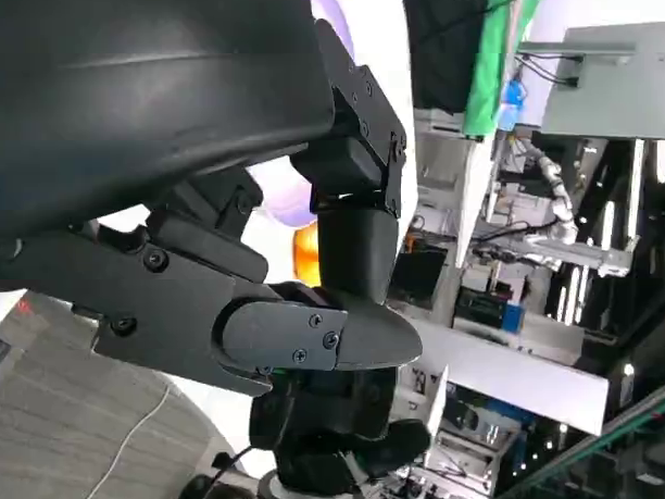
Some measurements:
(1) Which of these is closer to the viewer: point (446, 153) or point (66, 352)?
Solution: Point (66, 352)
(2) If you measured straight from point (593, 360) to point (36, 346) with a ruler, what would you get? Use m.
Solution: 5.09 m
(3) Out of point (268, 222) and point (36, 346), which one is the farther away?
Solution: Point (36, 346)
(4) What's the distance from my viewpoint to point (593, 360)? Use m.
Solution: 4.54 m
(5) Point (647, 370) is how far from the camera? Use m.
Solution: 3.87 m
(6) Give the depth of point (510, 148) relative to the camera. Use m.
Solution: 2.77 m
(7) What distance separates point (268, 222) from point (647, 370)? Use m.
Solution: 4.72 m
